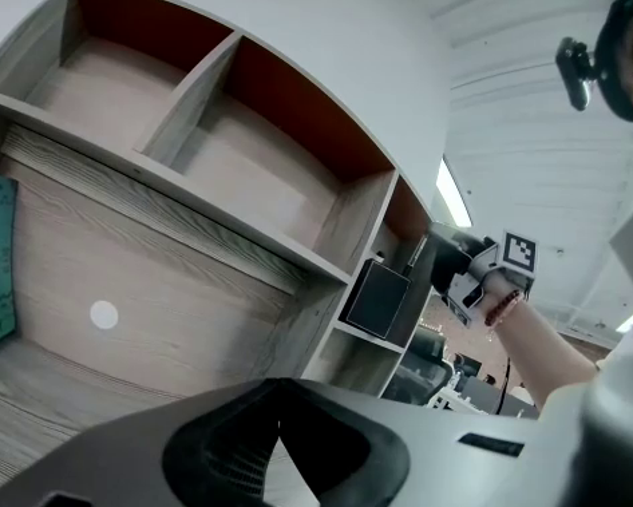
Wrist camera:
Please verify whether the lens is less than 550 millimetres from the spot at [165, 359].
Yes.

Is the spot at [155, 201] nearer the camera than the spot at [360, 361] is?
Yes.

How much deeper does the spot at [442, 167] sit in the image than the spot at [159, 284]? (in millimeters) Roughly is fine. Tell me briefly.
Around 1385 millimetres, I think.

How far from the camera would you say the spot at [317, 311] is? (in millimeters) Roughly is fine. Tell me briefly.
Its depth is about 314 millimetres.

